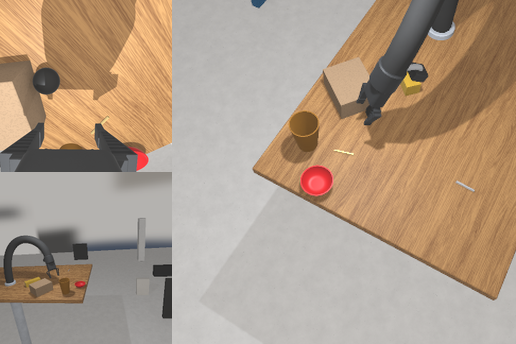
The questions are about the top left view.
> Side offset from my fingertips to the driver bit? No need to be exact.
right 6 cm
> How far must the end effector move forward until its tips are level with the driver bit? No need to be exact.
9 cm
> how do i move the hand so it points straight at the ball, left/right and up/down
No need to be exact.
left 3 cm and up 6 cm
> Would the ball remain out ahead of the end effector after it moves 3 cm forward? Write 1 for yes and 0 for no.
0
